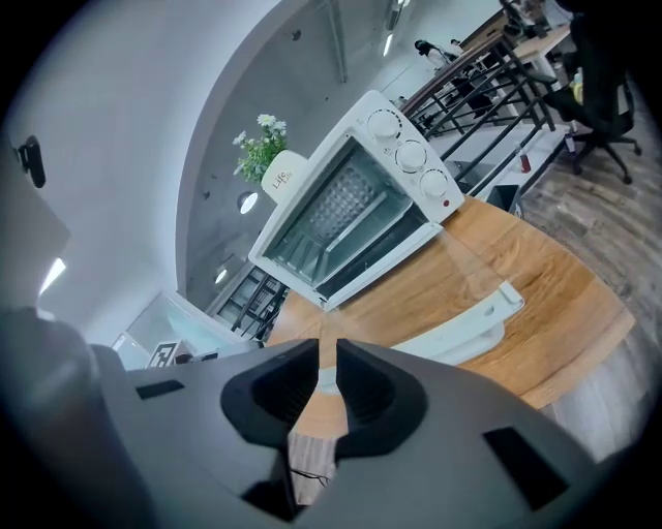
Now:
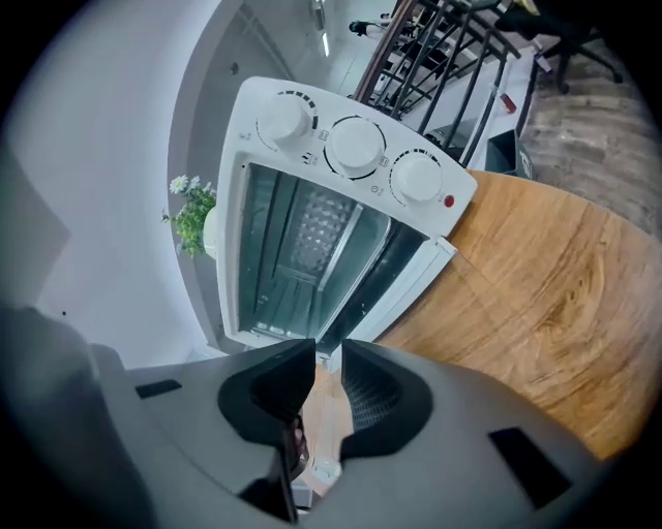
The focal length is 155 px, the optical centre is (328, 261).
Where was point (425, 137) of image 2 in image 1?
[445, 164]
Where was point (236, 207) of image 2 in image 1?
[330, 157]
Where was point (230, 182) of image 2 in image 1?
[337, 141]
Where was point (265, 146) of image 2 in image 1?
[368, 133]
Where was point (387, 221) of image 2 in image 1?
[408, 204]
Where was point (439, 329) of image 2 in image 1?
[423, 274]
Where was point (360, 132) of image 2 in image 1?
[416, 150]
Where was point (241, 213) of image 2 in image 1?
[329, 162]
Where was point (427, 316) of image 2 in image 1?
[417, 268]
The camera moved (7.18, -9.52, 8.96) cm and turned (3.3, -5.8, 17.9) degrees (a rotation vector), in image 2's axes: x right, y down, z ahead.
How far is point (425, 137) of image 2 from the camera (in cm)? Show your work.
Match in image 1: (445, 164)
Lens distortion: too large to triangulate
Estimated depth ≈ 10.1 cm
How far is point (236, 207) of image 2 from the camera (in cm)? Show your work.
Match in image 1: (330, 157)
Lens distortion: too large to triangulate
Estimated depth ≈ 14.4 cm
